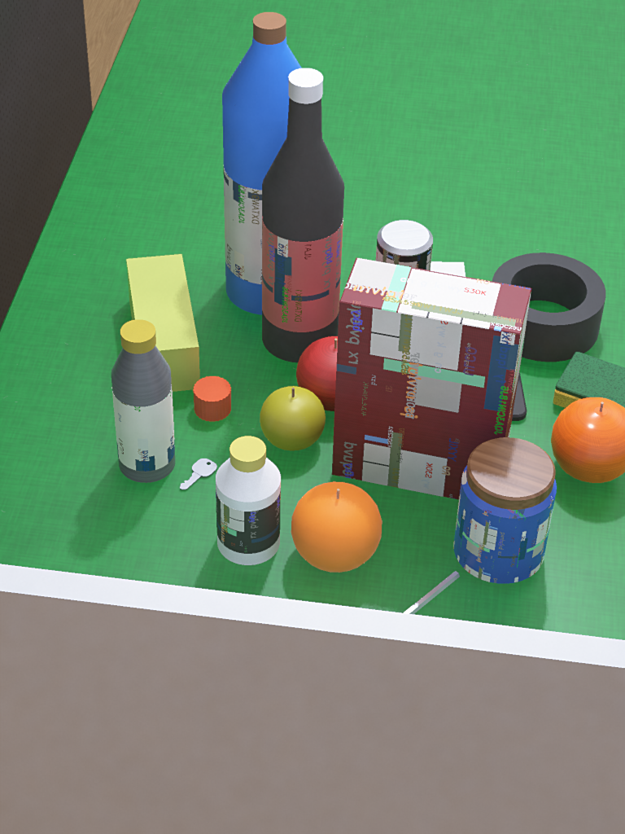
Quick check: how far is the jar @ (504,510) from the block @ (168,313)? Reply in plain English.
Roughly 42 centimeters.

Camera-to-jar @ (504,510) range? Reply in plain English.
133 centimeters.

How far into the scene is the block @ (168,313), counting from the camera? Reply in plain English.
Depth: 156 centimeters.

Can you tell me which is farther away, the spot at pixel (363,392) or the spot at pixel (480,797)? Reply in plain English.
It's the spot at pixel (363,392).

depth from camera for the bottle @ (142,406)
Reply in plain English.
141 centimeters, roughly.

